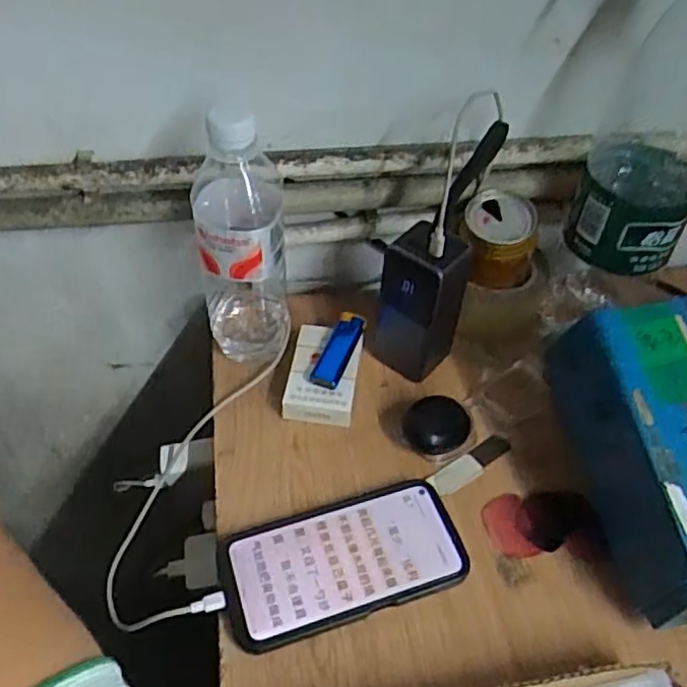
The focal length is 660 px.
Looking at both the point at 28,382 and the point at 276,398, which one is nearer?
the point at 276,398

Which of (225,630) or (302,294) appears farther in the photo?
(302,294)

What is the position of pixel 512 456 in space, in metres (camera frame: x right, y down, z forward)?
(0.137, 0.092, 0.532)

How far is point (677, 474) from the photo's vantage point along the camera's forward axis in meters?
0.401

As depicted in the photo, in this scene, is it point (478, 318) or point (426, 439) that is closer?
point (426, 439)

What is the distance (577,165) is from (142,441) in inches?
24.11

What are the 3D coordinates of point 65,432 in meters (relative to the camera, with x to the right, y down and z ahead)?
(-0.327, 0.105, 0.772)

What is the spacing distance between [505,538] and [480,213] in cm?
26.6

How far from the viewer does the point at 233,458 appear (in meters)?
0.521

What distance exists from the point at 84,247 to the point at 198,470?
22.4cm

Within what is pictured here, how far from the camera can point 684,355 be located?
447 millimetres

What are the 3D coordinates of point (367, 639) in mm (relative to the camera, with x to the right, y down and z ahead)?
(16, 195, 433)

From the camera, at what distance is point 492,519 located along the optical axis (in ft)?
1.623

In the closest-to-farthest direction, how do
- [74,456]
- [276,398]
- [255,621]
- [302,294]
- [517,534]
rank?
1. [255,621]
2. [517,534]
3. [276,398]
4. [302,294]
5. [74,456]

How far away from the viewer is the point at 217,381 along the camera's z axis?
595mm

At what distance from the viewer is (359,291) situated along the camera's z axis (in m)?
0.661

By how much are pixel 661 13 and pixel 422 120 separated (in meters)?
0.186

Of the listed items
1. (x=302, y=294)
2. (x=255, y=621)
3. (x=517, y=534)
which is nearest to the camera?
(x=255, y=621)

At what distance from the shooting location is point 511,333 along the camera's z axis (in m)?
0.630

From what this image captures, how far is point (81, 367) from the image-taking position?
0.709 m

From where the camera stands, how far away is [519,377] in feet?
1.904

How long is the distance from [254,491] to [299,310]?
0.220m

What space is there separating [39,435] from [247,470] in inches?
14.73
